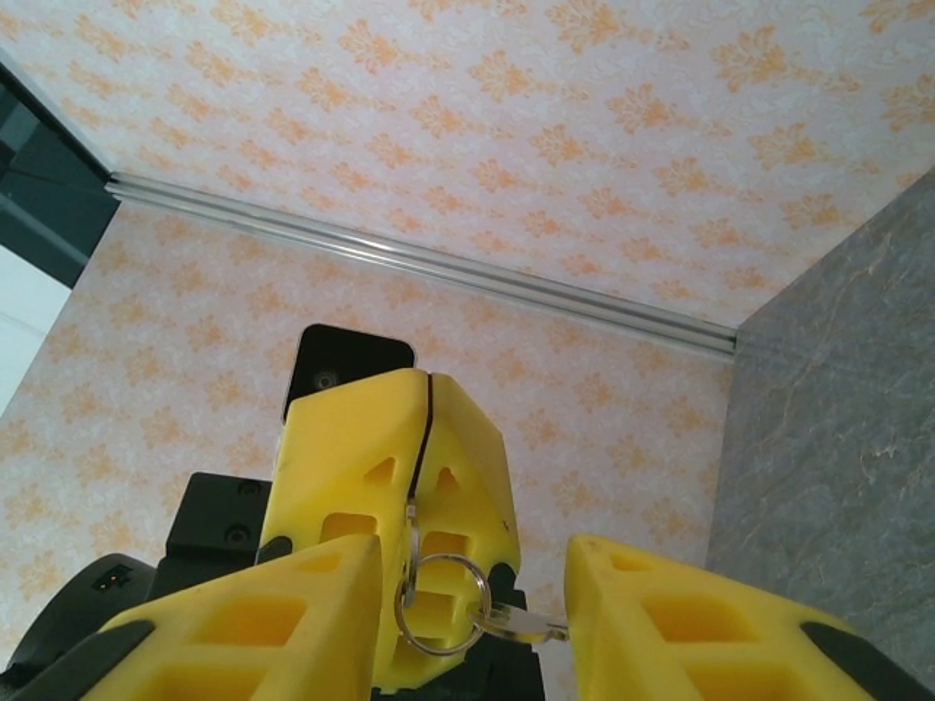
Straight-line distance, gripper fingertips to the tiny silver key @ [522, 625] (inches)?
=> Distance is 1.3 in.
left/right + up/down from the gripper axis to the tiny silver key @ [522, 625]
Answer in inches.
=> It's 0.4 in right and 1.2 in down.
